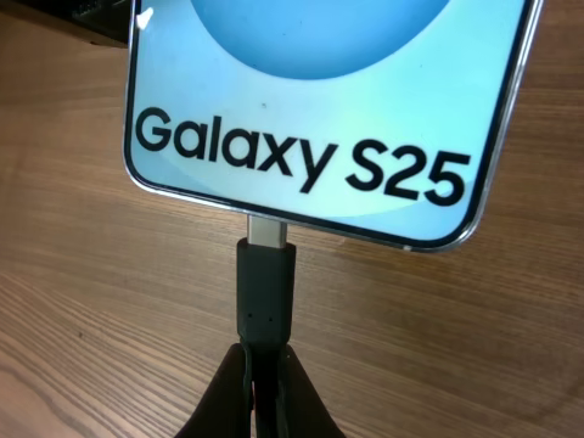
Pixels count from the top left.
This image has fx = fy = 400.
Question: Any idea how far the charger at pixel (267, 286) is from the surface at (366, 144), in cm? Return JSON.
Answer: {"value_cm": 3.7}

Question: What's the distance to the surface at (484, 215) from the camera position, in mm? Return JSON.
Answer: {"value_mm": 302}

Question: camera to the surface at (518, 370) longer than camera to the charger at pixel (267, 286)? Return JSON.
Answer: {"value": true}

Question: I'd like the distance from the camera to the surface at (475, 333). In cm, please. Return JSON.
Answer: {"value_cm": 28.8}

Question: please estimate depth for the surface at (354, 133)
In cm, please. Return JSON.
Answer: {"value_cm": 7.0}

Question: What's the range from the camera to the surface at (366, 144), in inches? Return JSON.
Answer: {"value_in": 2.7}

